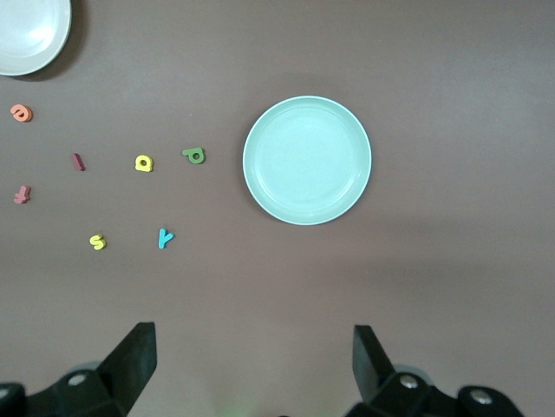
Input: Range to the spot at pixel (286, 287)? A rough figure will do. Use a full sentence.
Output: The range from the camera to the spot at pixel (286, 287) is 0.59 m.
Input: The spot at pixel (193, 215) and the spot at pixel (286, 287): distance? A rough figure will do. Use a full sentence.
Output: distance from the spot at pixel (193, 215) to the spot at pixel (286, 287) is roughly 0.20 m
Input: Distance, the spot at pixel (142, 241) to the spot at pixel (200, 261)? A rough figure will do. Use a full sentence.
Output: The segment joining the spot at pixel (142, 241) and the spot at pixel (200, 261) has a length of 0.11 m.
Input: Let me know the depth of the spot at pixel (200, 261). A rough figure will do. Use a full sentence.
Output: The z-distance from the camera to the spot at pixel (200, 261) is 0.58 m.
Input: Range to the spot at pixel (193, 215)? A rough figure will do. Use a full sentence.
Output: From where the picture was taken, the spot at pixel (193, 215) is about 0.57 m away.
